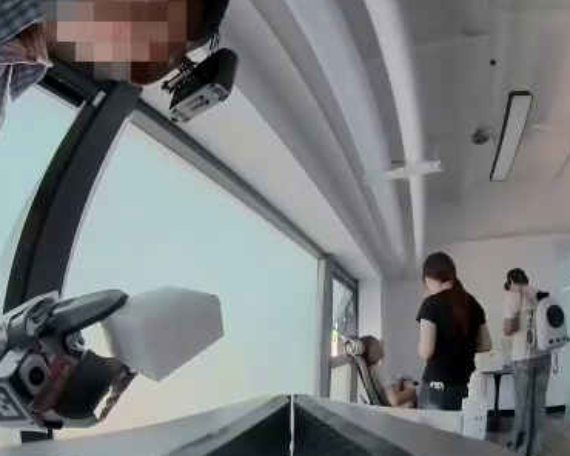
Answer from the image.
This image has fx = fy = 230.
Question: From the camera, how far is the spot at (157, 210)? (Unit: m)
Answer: Its depth is about 0.851 meters.

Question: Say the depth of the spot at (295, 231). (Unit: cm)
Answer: Estimated at 153.1 centimeters.

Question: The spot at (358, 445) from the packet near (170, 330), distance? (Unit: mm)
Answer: That's roughly 192 millimeters.

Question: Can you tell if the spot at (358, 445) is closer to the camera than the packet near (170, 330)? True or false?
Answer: True.

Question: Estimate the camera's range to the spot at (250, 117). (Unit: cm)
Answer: It's roughly 81.5 centimeters from the lens.

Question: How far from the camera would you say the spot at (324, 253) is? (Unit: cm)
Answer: It's 188.4 centimeters away.

